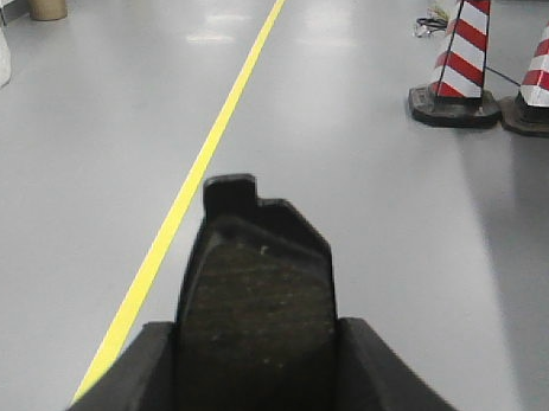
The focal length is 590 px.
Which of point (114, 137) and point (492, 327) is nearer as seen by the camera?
point (492, 327)

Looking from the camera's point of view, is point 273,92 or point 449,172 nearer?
point 449,172

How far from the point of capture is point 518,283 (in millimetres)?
1704

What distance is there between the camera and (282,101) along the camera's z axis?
277.9 cm

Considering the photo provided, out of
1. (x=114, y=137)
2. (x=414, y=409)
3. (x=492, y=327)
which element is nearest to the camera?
(x=414, y=409)

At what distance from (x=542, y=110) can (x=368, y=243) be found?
1.167 meters

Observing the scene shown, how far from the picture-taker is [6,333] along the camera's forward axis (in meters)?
1.498

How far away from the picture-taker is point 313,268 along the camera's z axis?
12.0 centimetres

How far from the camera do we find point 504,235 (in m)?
1.901

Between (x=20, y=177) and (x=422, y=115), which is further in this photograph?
(x=422, y=115)

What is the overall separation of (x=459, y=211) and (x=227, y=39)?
207.0 cm

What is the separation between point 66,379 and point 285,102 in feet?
5.726

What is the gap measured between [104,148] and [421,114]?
134.8 centimetres

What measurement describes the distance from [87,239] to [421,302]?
103.3cm

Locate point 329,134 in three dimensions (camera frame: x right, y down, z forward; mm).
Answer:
(229, -301, 2487)

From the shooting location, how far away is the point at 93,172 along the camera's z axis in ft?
7.233

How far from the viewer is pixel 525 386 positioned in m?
1.392

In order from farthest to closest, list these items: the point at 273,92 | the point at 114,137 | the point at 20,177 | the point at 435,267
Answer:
the point at 273,92, the point at 114,137, the point at 20,177, the point at 435,267

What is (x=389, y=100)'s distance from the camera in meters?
2.800

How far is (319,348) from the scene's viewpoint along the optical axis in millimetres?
120

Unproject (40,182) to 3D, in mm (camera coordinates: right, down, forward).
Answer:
(-861, -83, 2137)

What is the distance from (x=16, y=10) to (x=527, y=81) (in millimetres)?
3119

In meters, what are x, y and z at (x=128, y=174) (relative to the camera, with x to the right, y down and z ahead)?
(-0.550, -0.116, 2.189)
